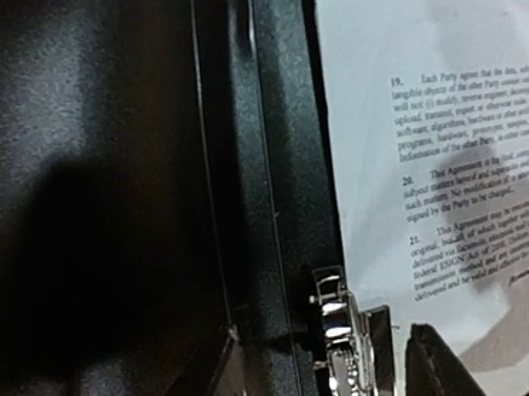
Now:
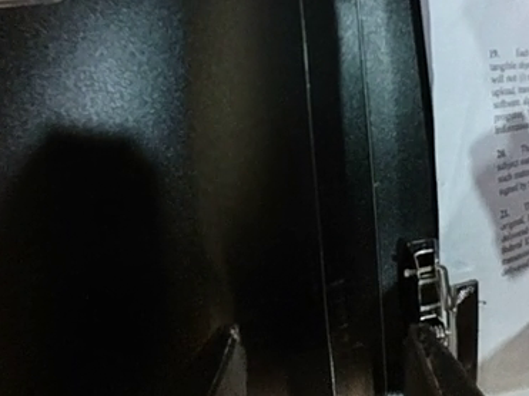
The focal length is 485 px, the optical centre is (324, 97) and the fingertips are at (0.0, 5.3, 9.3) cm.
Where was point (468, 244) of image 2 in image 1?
[376, 271]
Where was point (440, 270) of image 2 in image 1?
[348, 296]
